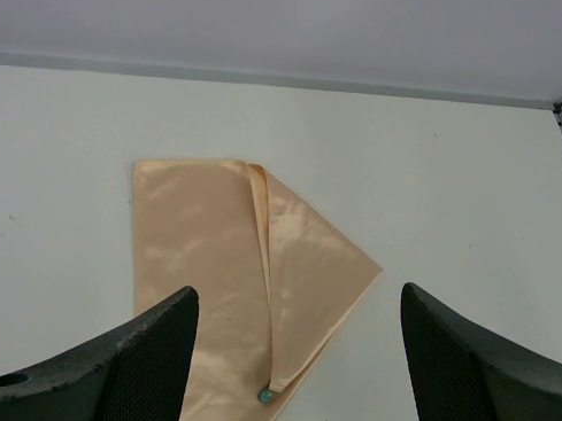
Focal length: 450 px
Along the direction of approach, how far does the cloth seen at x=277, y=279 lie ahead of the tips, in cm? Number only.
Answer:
24.1
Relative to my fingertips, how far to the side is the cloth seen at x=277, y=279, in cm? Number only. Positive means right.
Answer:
-2.7
